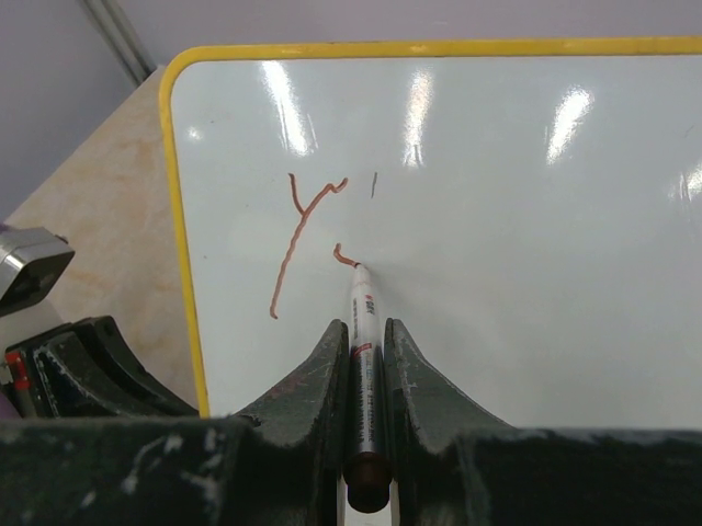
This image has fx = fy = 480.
The marker located at (361,301) appears at a camera distance of 160 mm.
In the comparison between the whiteboard located at (577,218) and pixel (113,54), the closer to the camera is the whiteboard located at (577,218).
The 3D distance between pixel (113,54) and the marker located at (361,301) comes to 693 mm.
The nearer to the camera, of pixel (466,199) and pixel (192,470), is pixel (192,470).
Pixel (676,75) lies at roughly 161 mm from the camera.
Measured from the camera, pixel (536,203) is 189 mm away.
